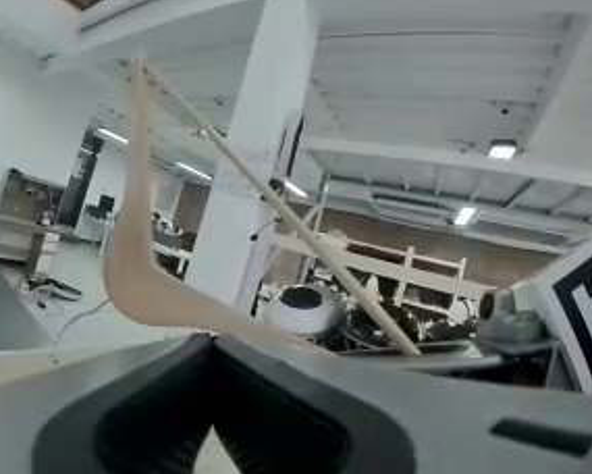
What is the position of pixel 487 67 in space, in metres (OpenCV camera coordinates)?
(1.453, -1.147, 2.024)

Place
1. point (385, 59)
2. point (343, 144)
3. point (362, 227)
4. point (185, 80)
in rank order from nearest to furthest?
point (343, 144) < point (385, 59) < point (185, 80) < point (362, 227)

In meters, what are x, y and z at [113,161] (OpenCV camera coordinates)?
(-4.059, -1.654, 6.058)

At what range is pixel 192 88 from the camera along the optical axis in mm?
3335

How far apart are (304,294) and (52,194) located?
13.568 feet

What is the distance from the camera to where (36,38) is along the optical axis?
194.2cm

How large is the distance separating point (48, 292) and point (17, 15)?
3.14 metres

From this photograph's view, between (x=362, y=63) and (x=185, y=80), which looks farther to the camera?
(x=185, y=80)

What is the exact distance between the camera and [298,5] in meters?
1.30

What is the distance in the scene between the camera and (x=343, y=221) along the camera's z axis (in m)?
6.38

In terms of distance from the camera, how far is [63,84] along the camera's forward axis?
3218 mm

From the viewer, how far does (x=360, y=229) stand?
6.27m

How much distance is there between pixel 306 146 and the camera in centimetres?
132.5

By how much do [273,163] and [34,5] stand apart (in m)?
2.91

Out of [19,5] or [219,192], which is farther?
[19,5]

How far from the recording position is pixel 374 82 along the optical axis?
8.356ft

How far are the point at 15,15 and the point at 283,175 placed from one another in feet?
9.59
